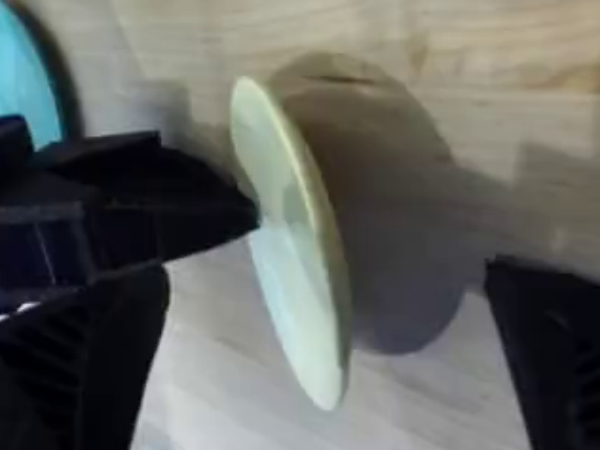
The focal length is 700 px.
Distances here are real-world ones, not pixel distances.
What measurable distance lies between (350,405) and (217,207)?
100mm

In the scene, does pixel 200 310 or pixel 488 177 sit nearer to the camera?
pixel 488 177

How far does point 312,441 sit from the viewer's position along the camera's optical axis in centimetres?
31.9

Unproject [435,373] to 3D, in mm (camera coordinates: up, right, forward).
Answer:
(-53, 49, 248)

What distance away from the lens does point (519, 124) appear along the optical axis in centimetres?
19.1

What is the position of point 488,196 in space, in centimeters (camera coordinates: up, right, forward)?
(0.9, 5.6, 20.6)

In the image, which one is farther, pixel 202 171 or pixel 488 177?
pixel 202 171

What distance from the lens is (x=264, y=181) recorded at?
0.251m

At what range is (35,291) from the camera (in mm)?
256

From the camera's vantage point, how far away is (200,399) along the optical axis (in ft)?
1.254

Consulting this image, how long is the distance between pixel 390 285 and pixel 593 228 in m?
0.081

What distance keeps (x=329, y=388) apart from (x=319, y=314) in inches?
0.92

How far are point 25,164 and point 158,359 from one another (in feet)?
0.505

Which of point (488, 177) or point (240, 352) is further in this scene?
point (240, 352)

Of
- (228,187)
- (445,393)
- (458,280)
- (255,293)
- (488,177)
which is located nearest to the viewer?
(488,177)

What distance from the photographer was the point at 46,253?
0.248 meters

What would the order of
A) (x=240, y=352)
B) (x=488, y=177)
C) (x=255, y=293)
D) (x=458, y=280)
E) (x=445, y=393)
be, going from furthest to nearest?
1. (x=240, y=352)
2. (x=255, y=293)
3. (x=445, y=393)
4. (x=458, y=280)
5. (x=488, y=177)

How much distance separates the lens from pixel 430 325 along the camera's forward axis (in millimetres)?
241

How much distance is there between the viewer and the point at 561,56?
6.94 inches

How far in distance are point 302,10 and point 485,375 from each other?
0.449 ft

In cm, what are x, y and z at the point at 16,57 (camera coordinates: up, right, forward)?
(9.2, -15.6, 38.8)

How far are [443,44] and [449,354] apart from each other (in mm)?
106

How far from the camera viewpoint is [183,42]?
0.935 ft
